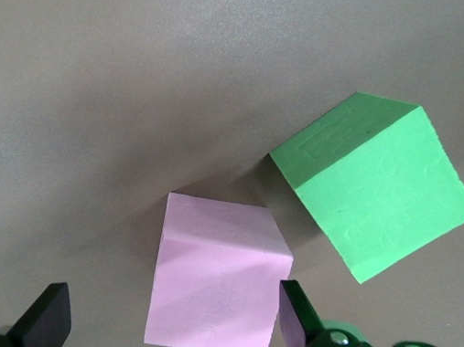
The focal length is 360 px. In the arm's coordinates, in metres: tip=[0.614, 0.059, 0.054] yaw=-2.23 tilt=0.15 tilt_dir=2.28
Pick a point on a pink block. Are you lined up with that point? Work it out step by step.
Pink block: pixel (219, 277)
Where the gripper would land: (175, 284)
Error right in the picture ≈ 0.021 m
Error up in the picture ≈ 0.004 m
Picture right, in the arm's axes = (cos(yaw), sin(yaw)) = (cos(-2.23), sin(-2.23)) = (-0.612, -0.790)
Picture up, in the arm's axes = (-sin(yaw), cos(yaw)) = (0.790, -0.612)
Move = error right * picture right + error up * picture up = 0.021 * (-0.612, -0.790) + 0.004 * (0.790, -0.612) = (-0.010, -0.019) m
Target = tip + move = (0.614, 0.059) + (-0.010, -0.019) = (0.604, 0.040) m
Length of the move = sqrt((-0.010)^2 + (-0.019)^2) = 0.021 m
Lined up (within 0.02 m)? 0.021 >= 0.02, so no
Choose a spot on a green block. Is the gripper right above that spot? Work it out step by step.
Green block: pixel (374, 185)
Where the gripper would land: (175, 284)
Error right in the picture ≈ 0.087 m
Error up in the picture ≈ 0.050 m
Picture right, in the arm's axes = (cos(yaw), sin(yaw)) = (cos(-2.23), sin(-2.23)) = (-0.612, -0.790)
Picture up, in the arm's axes = (-sin(yaw), cos(yaw)) = (0.790, -0.612)
Move = error right * picture right + error up * picture up = 0.087 * (-0.612, -0.790) + 0.050 * (0.790, -0.612) = (-0.014, -0.099) m
Target = tip + move = (0.614, 0.059) + (-0.014, -0.099) = (0.600, -0.040) m
Length of the move = sqrt((-0.014)^2 + (-0.099)^2) = 0.100 m
Lined up (within 0.02 m)? 0.100 >= 0.02, so no
